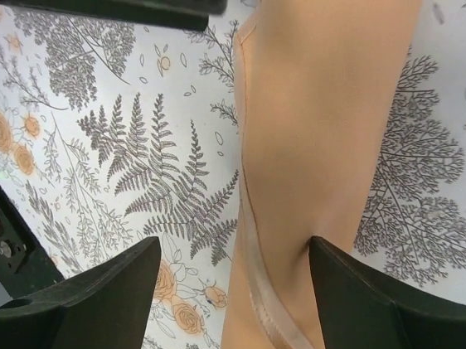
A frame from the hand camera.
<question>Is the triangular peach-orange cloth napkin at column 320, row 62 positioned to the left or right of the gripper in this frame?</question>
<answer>right</answer>
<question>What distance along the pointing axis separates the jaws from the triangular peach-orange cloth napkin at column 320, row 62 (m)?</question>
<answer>0.04 m</answer>
